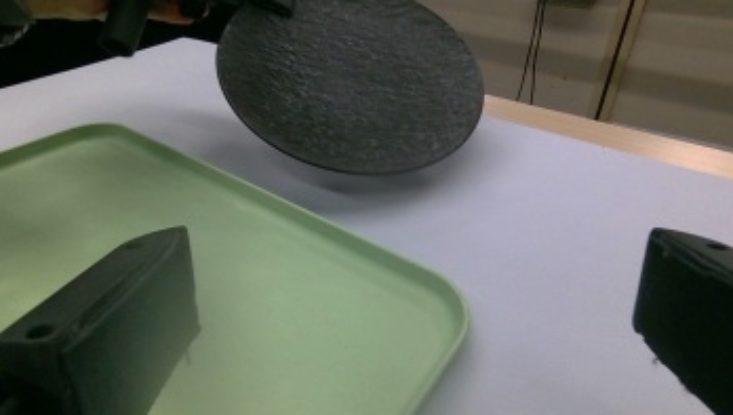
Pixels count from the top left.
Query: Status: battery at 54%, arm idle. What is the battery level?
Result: The battery is at 54%.
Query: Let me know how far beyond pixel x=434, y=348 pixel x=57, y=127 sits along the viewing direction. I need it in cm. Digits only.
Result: 20.8
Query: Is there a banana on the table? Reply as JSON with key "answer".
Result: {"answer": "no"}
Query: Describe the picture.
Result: A round dark grey plate is held tilted above a white table by a dark gripper at the top, with a light green tray on the table and two black gripper jaws in the foreground.
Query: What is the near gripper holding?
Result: The gripper's open jaws in the foreground aren't holding anything.
